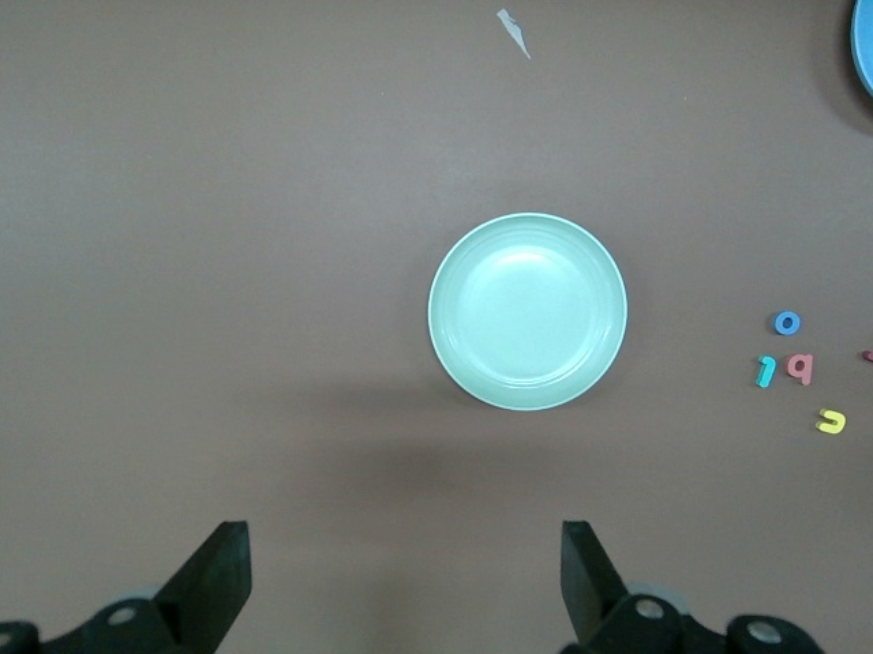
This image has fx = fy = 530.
How long is a straight line from the fingertips to the green plate near (528, 300)?
Answer:
15.7 inches
